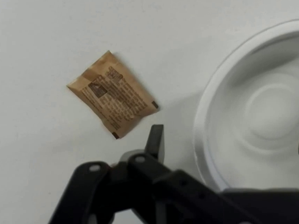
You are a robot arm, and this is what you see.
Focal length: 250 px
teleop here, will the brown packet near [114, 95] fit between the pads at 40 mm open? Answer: no
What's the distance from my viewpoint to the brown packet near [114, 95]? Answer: 0.210 m
